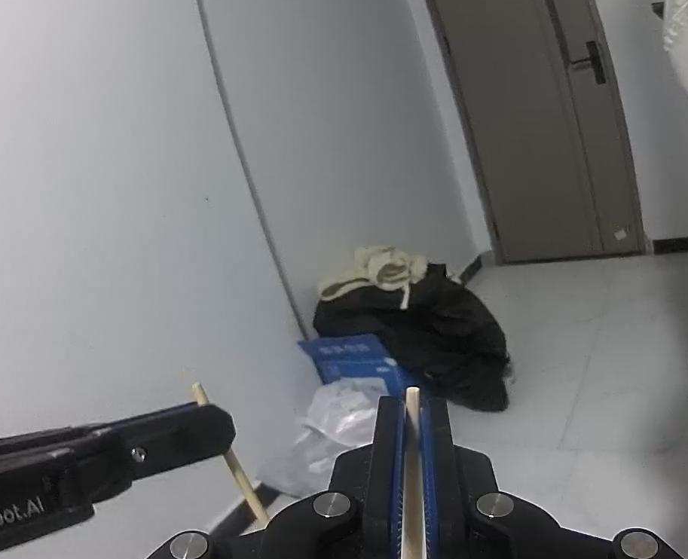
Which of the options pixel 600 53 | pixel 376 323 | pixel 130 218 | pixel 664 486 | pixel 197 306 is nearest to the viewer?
pixel 664 486

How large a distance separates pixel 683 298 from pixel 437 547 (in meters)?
1.937

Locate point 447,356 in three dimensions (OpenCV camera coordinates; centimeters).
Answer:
(28.8, 21.8, 127.5)

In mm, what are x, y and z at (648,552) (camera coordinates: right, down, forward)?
(49, 46, 55)

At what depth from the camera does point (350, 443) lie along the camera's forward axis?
3.953 ft

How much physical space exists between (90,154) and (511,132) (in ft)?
6.494

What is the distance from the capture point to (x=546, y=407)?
1260 millimetres

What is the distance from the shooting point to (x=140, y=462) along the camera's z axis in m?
0.130

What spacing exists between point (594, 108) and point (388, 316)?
1.533 m

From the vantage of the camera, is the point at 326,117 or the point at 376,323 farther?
the point at 326,117

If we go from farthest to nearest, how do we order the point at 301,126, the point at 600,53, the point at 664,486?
the point at 600,53, the point at 301,126, the point at 664,486

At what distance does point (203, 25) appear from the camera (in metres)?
1.203

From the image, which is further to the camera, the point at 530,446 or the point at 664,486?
the point at 530,446

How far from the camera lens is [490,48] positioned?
2.085m

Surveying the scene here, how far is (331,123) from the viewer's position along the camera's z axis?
5.416ft

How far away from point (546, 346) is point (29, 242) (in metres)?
1.633

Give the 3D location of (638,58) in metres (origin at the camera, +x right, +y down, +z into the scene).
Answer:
(1.314, -1.048, 1.652)

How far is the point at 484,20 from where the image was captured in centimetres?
203.2

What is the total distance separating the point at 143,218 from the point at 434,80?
179.8 centimetres

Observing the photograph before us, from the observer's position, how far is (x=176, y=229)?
1.142 metres

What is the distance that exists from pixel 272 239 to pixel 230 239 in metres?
0.163

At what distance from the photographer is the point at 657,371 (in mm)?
1178

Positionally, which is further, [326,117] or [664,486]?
[326,117]
